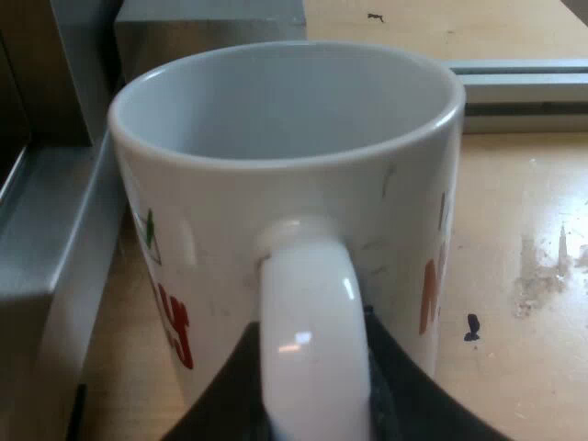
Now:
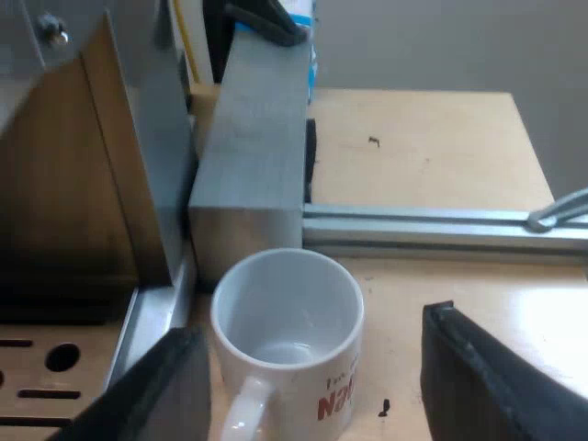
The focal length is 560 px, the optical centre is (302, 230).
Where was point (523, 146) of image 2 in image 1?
[567, 14]
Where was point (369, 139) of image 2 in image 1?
[369, 15]
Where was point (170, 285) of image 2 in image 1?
[87, 144]
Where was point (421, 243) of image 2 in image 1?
[475, 106]
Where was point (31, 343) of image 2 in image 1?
out of view
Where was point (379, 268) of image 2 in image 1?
hidden
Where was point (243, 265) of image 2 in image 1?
[217, 59]
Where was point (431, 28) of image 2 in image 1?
out of view
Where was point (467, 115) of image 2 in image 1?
out of view
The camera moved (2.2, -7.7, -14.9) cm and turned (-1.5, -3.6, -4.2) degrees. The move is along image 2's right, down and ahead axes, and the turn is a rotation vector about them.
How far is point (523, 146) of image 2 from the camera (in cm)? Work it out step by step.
Same point in image 1: (567, 14)
Lens distortion: small
Without the rotation = (567, 14) rotated by (1.5, 3.6, 4.2) degrees = (631, 12)
Disparity in y = 12 - 146 = -134 px
Pixels from centre = 12 - 230 = -218 px
Depth = (focal length * move down - pixels from centre * move ahead) / disparity = (560 * (-7.7) - (-218) * (-14.9)) / (-134) = (-4312 - 3248.2) / (-134) = -7560.2 / (-134) = 56.4 cm
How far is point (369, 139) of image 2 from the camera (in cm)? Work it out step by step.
Same point in image 1: (369, 15)
Lens distortion: small
Without the rotation = (369, 15) rotated by (1.5, 3.6, 4.2) degrees = (422, 3)
Disparity in y = 3 - 139 = -136 px
Pixels from centre = 3 - 230 = -227 px
Depth = (focal length * move down - pixels from centre * move ahead) / disparity = (560 * (-7.7) - (-227) * (-14.9)) / (-136) = (-4312 - 3382.3) / (-136) = -7694.3 / (-136) = 56.6 cm
